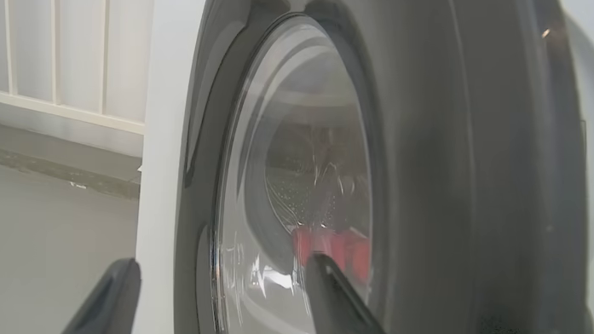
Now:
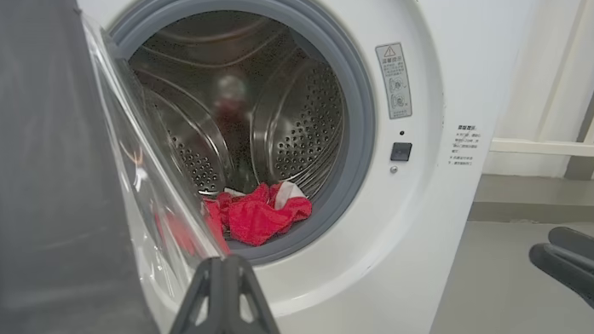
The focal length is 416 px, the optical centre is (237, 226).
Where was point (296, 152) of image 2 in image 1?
hidden
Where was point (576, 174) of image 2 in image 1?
out of view
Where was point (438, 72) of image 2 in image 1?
out of view
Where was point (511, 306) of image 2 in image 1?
out of view
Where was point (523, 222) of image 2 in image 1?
out of view
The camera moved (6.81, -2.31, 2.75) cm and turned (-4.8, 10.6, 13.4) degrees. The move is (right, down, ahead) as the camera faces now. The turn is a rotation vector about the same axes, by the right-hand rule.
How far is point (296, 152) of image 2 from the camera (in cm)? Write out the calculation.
In image 1: hidden, so can't triangulate
Depth ~ 80.6 cm
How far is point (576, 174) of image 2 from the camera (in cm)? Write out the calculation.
In image 1: out of view, so can't triangulate
Depth ~ 155.0 cm
